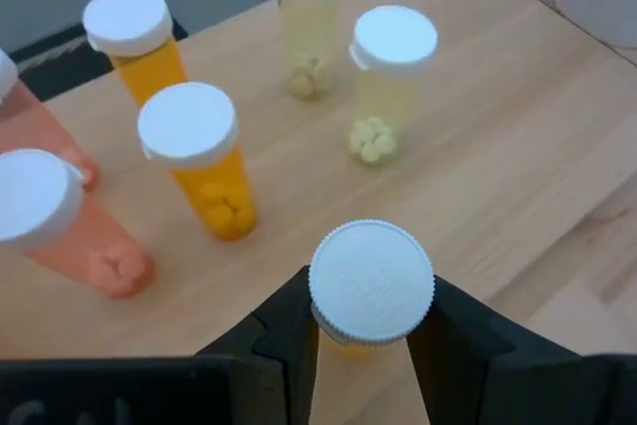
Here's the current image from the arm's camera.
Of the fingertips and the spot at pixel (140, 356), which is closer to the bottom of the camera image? the spot at pixel (140, 356)
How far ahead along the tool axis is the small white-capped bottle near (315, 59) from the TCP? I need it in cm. 8.5
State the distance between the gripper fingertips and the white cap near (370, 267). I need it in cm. 2.9
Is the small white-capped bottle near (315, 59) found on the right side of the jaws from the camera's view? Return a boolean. false
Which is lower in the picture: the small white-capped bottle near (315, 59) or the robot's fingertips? the robot's fingertips
